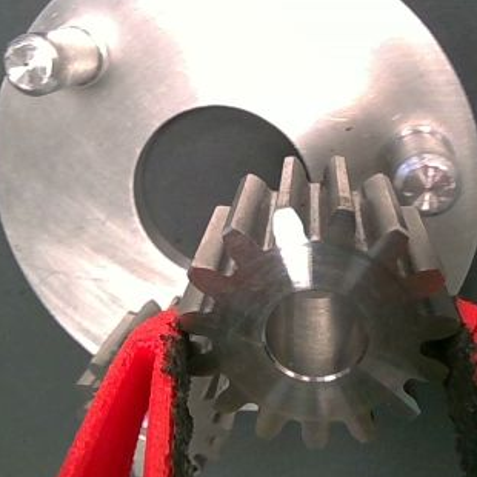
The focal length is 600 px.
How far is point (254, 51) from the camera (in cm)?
15.0
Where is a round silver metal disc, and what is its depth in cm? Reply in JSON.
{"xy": [262, 23], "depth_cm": 14.7}
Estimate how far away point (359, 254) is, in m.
0.082
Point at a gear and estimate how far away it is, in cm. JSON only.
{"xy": [320, 280], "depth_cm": 8.3}
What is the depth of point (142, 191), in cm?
17.0
